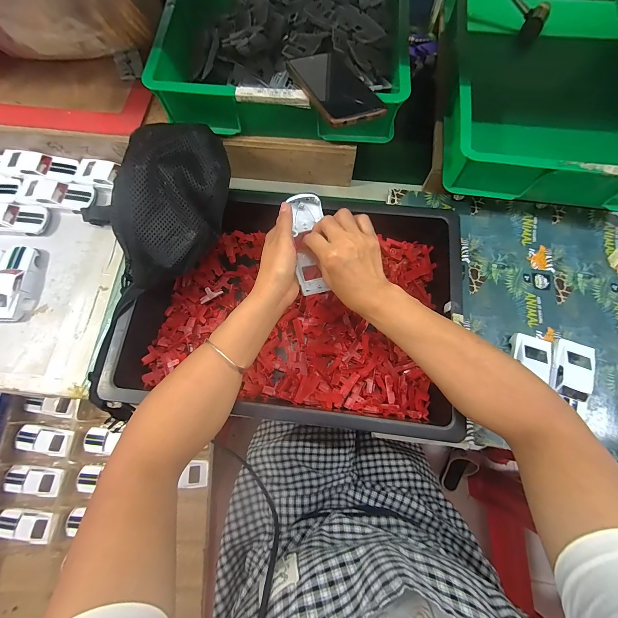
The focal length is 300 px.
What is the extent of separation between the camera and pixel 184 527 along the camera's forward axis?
2.042ft

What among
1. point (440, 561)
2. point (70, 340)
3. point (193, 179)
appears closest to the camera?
point (440, 561)

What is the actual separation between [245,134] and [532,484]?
57.0cm

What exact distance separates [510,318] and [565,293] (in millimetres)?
106

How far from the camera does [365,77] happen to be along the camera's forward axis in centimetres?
43.2

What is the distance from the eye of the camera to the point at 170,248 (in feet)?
1.208

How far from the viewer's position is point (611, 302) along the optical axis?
482 mm

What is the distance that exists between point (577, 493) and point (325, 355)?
0.292 m

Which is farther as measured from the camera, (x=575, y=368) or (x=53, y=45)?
(x=53, y=45)

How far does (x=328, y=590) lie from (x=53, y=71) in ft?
2.704

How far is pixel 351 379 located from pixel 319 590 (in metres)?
0.239

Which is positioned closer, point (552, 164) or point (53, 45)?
point (552, 164)

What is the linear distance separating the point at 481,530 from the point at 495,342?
841 mm

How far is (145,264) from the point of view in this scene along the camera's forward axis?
0.372 m

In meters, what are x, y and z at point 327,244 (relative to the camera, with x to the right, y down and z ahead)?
(0.021, -0.074, 0.339)

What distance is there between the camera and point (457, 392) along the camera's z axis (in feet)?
1.057

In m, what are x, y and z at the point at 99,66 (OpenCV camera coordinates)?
(-0.361, -0.417, 0.509)

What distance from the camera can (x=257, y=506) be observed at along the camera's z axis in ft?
1.569

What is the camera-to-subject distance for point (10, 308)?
0.470 meters

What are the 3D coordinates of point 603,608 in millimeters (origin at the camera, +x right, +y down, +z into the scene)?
(188, 191, 188)

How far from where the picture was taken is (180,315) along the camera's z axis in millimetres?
460

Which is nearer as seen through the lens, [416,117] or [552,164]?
[552,164]

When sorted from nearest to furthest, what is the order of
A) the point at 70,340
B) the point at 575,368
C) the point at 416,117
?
the point at 575,368, the point at 70,340, the point at 416,117
